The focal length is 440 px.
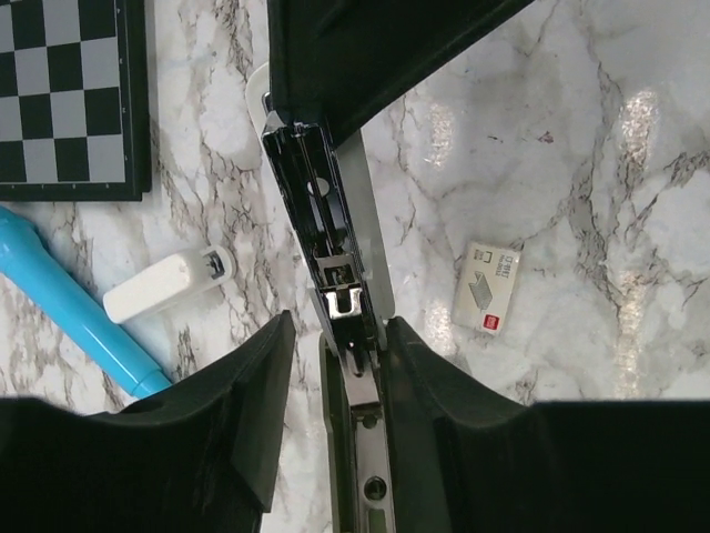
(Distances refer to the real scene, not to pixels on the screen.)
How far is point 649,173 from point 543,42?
0.098 metres

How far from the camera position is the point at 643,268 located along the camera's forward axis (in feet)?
0.829

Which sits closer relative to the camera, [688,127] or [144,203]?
[688,127]

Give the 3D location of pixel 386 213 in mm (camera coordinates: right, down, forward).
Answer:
(19, -39, 295)

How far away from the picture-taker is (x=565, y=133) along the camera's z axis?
0.257m

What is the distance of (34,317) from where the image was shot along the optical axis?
41.4 centimetres

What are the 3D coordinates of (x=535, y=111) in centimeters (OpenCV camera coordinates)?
(10.7, -9.7, 26.0)

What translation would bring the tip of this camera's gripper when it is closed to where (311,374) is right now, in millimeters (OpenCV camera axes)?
(-29, 59, 179)

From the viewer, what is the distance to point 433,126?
0.280m

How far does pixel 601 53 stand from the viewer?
246 millimetres

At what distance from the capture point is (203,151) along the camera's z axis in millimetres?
334

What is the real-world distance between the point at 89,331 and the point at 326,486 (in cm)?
23.0

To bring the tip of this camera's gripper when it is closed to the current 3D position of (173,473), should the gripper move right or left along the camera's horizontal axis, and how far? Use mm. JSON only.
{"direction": "left", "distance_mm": 17}

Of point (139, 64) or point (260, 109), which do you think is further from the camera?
point (139, 64)

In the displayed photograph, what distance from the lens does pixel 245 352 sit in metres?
0.108

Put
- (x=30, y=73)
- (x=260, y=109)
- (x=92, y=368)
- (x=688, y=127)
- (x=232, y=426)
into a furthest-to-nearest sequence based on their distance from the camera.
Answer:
(x=92, y=368), (x=30, y=73), (x=688, y=127), (x=260, y=109), (x=232, y=426)

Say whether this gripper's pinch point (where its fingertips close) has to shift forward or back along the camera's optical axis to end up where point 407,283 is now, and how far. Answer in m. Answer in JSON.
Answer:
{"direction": "forward", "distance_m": 0.148}

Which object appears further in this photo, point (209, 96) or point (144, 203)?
point (144, 203)

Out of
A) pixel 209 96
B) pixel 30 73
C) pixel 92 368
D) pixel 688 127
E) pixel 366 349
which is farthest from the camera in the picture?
pixel 92 368

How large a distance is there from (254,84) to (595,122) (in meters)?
0.217

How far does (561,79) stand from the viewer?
0.834ft

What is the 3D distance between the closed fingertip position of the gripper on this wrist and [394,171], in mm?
168

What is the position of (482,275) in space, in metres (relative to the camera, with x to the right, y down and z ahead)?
(0.076, 0.003, 0.266)

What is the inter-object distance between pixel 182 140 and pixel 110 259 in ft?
0.414

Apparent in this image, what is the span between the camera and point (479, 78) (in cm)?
26.8

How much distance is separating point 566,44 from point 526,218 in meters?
0.102

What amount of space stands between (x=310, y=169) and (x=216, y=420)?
0.236 feet
